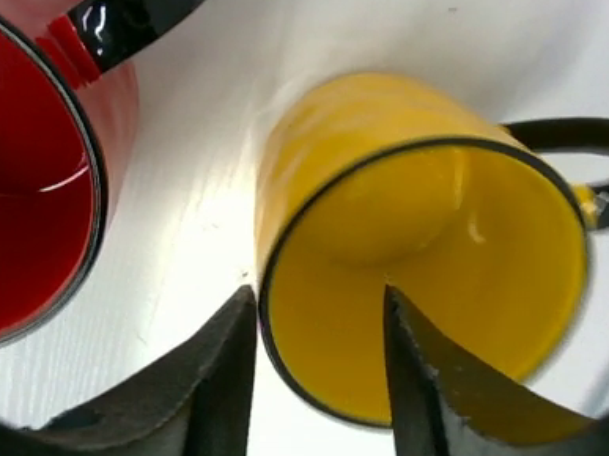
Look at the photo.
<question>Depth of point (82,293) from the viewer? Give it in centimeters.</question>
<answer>Approximately 24.1 centimetres.</answer>
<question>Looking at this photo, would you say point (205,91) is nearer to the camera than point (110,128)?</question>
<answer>No</answer>
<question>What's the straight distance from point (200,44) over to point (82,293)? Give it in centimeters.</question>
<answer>It comes to 10.7 centimetres.</answer>
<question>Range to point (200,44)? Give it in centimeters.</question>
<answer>It's roughly 20.6 centimetres from the lens.</answer>
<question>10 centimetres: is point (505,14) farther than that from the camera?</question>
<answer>Yes</answer>
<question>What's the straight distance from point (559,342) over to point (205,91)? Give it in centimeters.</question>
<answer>Approximately 13.8 centimetres.</answer>
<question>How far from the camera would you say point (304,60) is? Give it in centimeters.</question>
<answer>Its depth is about 21.2 centimetres.</answer>
